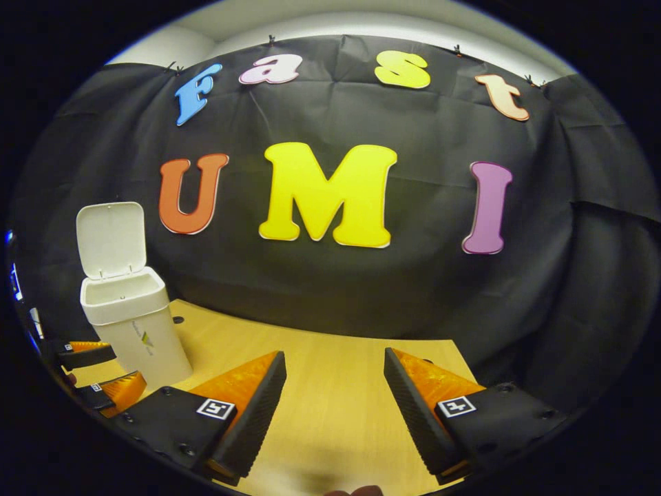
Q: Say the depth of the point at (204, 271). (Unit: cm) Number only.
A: 67.4
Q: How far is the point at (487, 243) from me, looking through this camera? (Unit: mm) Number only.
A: 522
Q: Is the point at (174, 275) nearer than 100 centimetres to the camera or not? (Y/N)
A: Y
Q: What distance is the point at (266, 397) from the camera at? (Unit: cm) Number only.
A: 8.9
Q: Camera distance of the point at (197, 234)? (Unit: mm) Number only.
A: 652
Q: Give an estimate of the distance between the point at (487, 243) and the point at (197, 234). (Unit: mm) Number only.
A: 923
